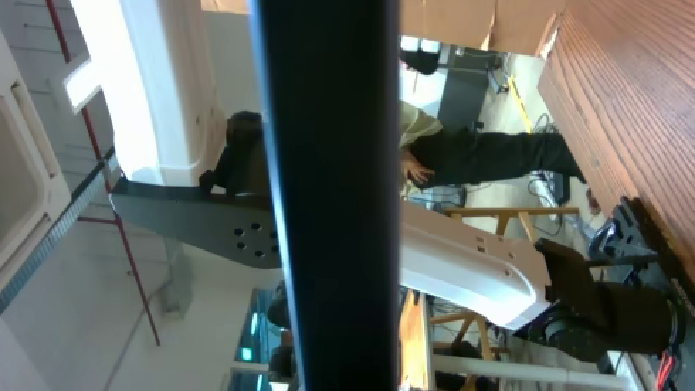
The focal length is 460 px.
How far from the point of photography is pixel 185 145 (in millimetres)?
277

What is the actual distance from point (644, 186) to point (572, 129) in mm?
192

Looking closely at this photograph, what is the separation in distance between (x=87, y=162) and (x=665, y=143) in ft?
10.47

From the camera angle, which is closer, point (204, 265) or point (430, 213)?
point (430, 213)

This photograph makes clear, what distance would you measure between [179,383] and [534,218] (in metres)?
2.85

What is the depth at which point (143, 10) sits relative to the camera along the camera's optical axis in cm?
22.7

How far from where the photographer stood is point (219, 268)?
158.73 inches

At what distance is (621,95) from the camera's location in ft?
1.78

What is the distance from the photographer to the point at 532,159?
1.64 m

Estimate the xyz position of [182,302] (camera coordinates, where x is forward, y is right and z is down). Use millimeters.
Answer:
(3843, -1383, 900)

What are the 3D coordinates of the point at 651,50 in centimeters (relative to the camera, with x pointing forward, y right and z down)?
(49.7, 33.1, -15.8)

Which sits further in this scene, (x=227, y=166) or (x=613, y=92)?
(x=613, y=92)

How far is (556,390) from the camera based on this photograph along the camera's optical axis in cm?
198.0

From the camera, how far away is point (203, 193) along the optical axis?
11.52 inches

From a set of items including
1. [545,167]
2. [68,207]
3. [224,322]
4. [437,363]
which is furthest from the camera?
[224,322]

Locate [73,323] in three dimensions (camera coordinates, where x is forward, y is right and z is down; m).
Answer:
(3.053, -1.831, 0.859)

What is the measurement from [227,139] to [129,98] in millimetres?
84

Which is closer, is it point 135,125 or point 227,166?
point 135,125

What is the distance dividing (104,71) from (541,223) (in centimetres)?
234.5

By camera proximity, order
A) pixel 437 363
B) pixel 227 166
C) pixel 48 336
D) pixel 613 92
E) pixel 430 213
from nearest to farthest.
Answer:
pixel 227 166, pixel 430 213, pixel 613 92, pixel 437 363, pixel 48 336

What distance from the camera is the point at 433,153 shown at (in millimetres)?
1577

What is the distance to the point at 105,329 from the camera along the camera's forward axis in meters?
3.42

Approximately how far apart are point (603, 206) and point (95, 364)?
3.69 metres
